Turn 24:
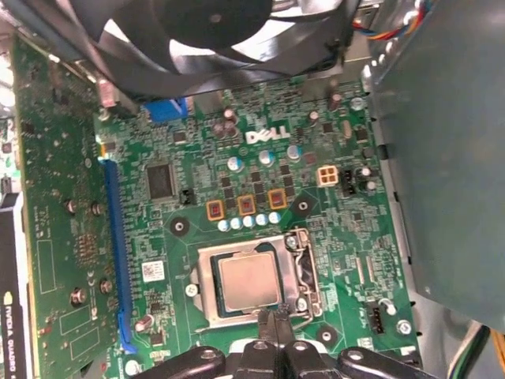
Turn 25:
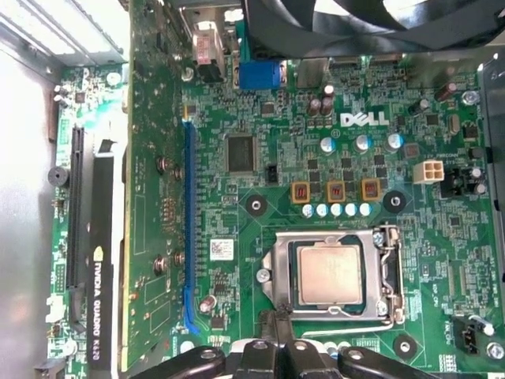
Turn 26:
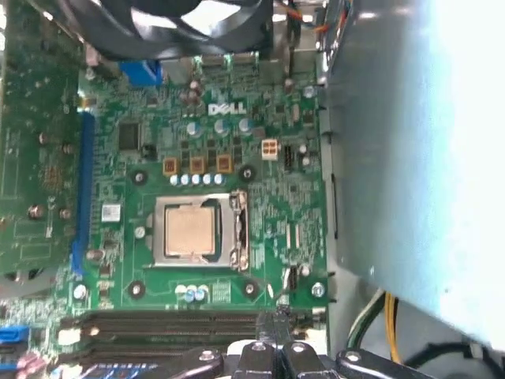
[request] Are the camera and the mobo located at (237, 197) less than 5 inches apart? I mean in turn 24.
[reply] no
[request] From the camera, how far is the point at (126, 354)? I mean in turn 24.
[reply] approximately 7.1 inches
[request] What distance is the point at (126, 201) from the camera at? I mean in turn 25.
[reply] approximately 4.1 inches
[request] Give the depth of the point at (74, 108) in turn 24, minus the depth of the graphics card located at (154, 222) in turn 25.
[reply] 1.6 inches
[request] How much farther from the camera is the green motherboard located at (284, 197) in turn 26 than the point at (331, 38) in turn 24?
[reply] 3.4 inches
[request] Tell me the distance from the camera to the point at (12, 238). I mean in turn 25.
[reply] approximately 6.3 inches
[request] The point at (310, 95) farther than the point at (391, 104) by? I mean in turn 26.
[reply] approximately 4.2 inches
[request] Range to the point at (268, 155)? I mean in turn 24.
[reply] approximately 7.1 inches
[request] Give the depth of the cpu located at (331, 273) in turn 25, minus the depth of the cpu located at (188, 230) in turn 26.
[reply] -1.7 inches
